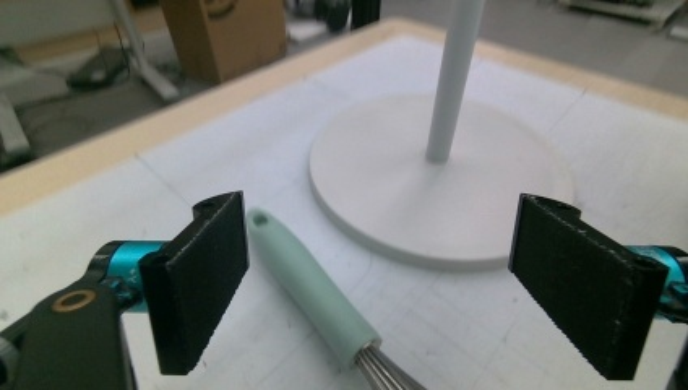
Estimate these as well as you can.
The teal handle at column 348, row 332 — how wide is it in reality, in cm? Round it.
2 centimetres
